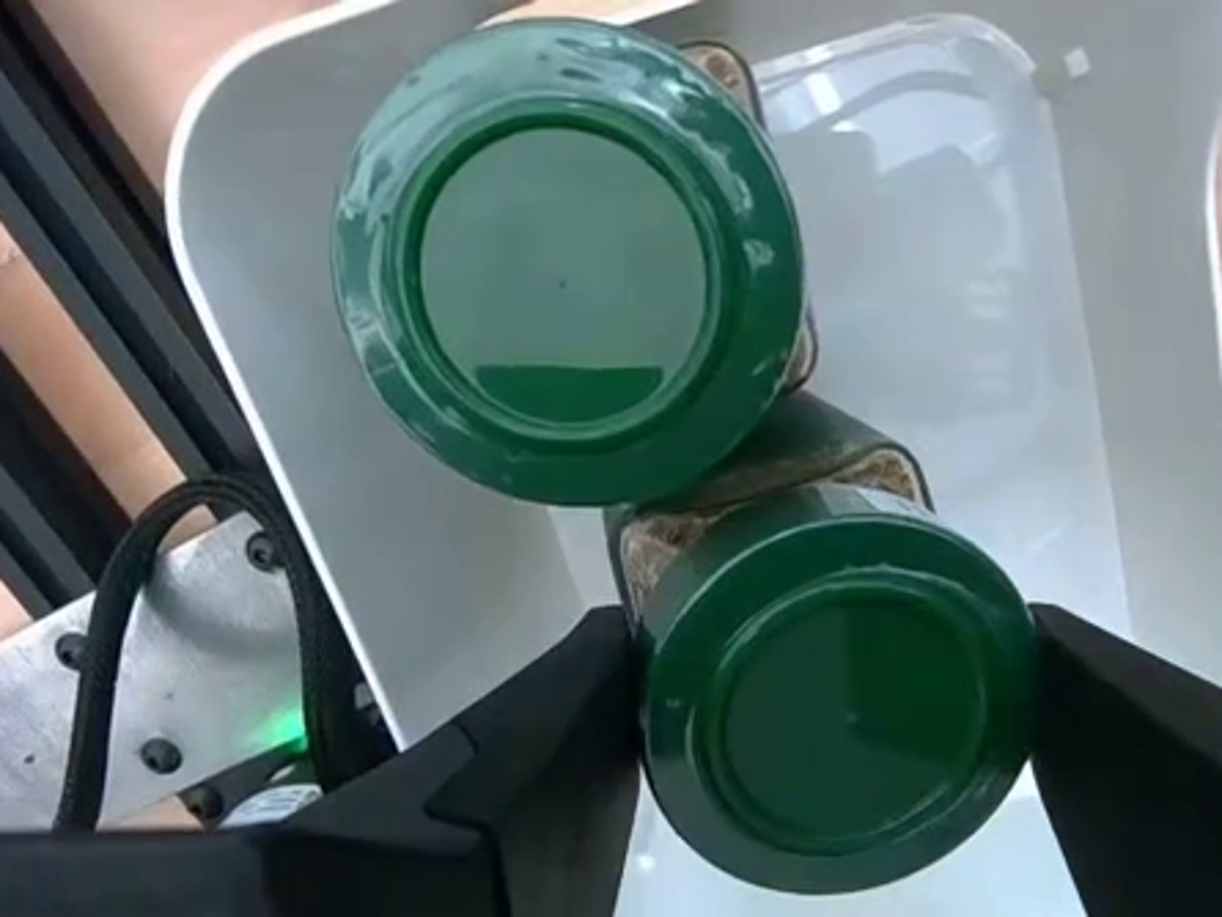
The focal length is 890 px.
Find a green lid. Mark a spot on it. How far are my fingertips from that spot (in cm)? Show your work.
Where the fingertips would meet: at (822, 658), depth ≈ 11.0 cm
Green lid: at (838, 621), depth ≈ 8.6 cm
Ahead = object depth − fingertip depth = 8.6 − 11.0 = -2.4 cm
Right of the fingertips ≈ -0.1 cm
Down from the fingertips ≈ -0.8 cm
Distance = √(ahead² + right² + down²) = √((-2.4)² + (-0.1)² + (-0.8)²) = 2.5 cm
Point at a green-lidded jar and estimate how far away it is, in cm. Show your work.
Pixel: (564, 245)
Edge pixels: (333, 262), (800, 262)
Size in the image = 800 − 333 = 467 px
True size ≈ 4.2 cm
Distance = focal length × true size ÷ size in the image = 890 × 4.2 ÷ 467 = 8.0 cm
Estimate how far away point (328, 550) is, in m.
0.13
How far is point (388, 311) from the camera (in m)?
0.08
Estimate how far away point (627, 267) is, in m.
0.08
